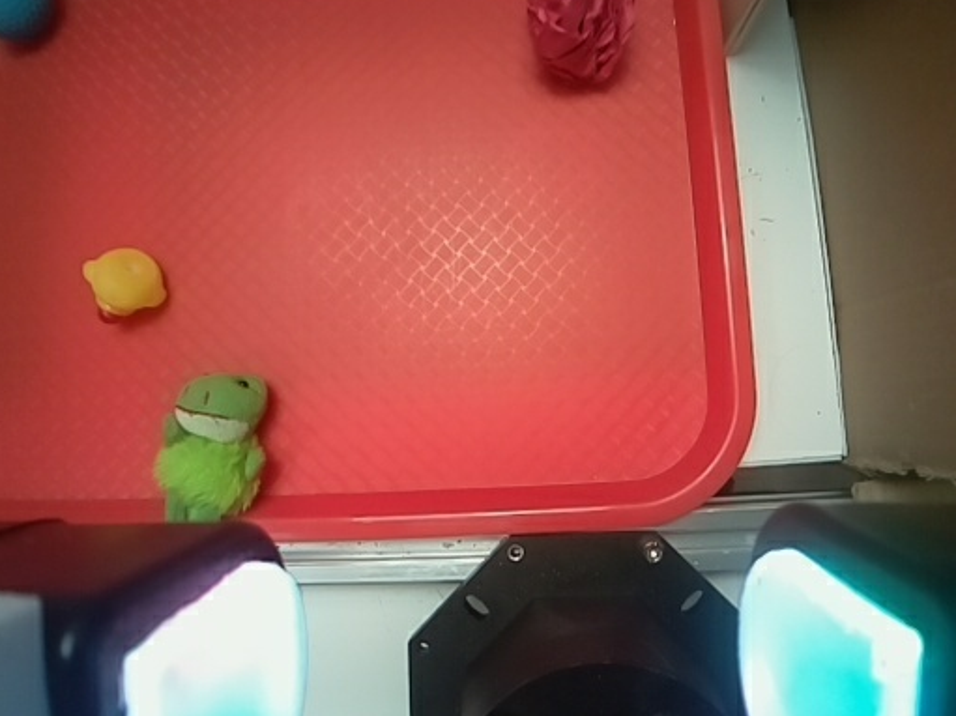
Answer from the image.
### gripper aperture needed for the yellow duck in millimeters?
Roughly 35 mm

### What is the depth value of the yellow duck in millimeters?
Roughly 303 mm

